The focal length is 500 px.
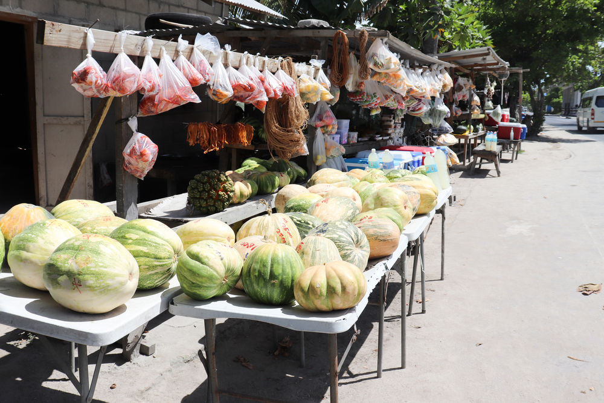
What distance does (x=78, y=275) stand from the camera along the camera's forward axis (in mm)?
2029

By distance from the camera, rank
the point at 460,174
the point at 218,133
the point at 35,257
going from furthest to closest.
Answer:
the point at 460,174 > the point at 218,133 > the point at 35,257

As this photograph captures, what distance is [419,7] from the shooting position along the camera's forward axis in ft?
49.5

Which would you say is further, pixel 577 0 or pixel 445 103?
pixel 577 0

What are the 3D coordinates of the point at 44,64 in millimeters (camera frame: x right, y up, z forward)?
(-3365, 1795, 6512)

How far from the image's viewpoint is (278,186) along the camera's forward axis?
5773 millimetres

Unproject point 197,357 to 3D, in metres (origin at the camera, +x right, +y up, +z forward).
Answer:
(-0.81, -1.21, 3.84)

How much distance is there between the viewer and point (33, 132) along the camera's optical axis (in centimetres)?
662

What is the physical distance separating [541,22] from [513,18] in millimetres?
1433

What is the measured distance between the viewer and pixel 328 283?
227cm

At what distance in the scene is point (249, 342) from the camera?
13.6 ft

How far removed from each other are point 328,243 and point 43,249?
4.59ft

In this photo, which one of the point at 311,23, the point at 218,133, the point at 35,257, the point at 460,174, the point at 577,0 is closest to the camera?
the point at 35,257

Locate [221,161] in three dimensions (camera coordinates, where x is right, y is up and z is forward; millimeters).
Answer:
(-1124, 555, 6930)

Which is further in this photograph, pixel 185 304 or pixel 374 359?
pixel 374 359

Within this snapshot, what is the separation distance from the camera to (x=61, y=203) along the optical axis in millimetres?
2984

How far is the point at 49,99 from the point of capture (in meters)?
6.62

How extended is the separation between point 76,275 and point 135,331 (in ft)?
5.96

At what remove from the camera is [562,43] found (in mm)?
25359

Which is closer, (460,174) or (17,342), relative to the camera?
(17,342)

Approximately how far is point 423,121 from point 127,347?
908cm

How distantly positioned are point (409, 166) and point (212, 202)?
4323 mm

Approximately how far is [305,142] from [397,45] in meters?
2.55
